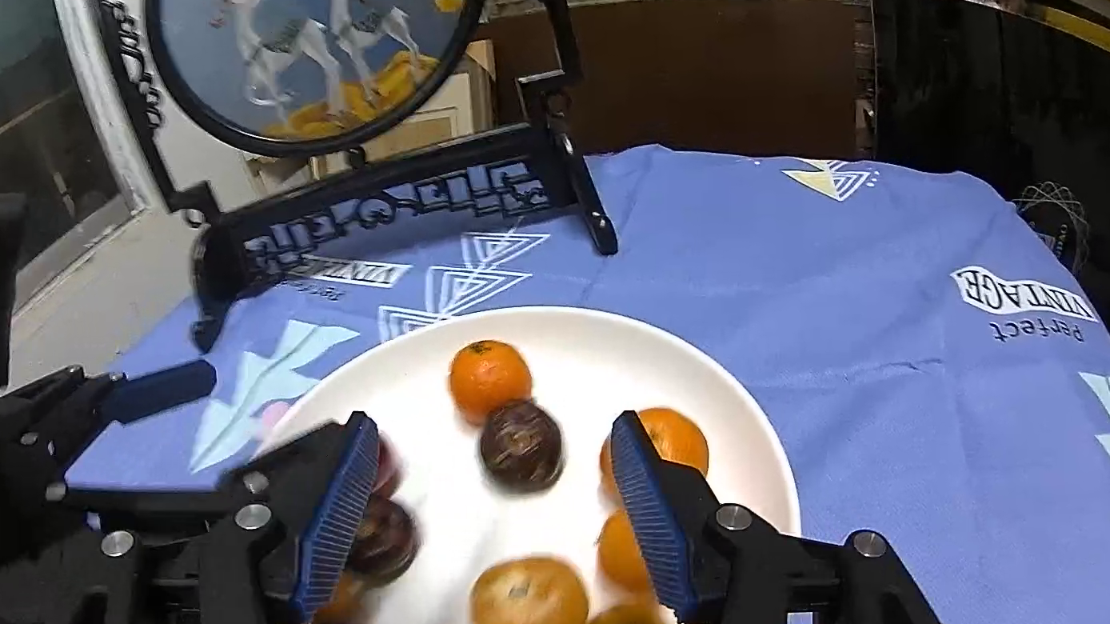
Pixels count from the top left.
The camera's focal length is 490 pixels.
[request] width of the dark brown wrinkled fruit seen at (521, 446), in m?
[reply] approximately 0.037 m
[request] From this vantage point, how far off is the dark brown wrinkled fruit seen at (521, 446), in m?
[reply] approximately 0.213 m
